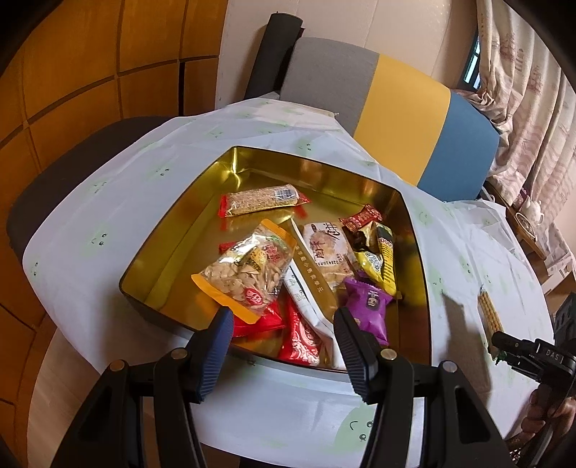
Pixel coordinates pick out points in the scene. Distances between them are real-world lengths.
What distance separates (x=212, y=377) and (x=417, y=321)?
0.20m

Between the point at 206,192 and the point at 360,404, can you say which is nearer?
the point at 360,404

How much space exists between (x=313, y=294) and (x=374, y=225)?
13.7cm

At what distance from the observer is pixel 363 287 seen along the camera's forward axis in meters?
0.22

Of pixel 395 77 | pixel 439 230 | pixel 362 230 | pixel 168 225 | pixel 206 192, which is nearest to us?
pixel 168 225

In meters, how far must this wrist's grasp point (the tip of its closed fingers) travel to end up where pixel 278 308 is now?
0.07

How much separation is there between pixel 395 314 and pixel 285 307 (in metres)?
0.13

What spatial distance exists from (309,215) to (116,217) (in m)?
0.28

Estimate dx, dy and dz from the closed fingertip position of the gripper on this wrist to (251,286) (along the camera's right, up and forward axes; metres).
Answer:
(-0.026, 0.006, 0.050)

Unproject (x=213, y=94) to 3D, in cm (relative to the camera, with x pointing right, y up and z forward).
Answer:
(-44.8, 101.1, 111.1)

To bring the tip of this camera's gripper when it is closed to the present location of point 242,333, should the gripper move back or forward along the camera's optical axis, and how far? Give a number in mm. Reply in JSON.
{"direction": "forward", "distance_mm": 48}

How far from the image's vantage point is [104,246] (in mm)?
219

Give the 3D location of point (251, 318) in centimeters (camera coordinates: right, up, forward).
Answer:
(-2.5, -5.3, 16.6)

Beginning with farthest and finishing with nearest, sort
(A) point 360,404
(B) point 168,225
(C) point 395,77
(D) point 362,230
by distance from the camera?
(C) point 395,77
(D) point 362,230
(B) point 168,225
(A) point 360,404

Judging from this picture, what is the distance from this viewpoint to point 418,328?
17.9 centimetres

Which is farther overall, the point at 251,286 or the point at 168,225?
the point at 168,225

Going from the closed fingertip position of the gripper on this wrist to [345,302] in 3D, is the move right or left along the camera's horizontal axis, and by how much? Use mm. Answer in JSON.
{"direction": "right", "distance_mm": 65}

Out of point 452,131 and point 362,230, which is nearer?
point 362,230

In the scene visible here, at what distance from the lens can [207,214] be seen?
0.28 meters

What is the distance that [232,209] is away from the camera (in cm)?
26.7

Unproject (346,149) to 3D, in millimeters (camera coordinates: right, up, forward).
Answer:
(153, 245, 476)

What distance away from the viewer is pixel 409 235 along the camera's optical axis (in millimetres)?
250

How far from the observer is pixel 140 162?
0.34 meters

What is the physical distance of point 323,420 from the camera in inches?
5.91

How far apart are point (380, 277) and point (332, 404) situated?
138 mm

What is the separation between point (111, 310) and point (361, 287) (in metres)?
0.27

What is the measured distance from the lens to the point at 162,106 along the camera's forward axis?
756mm
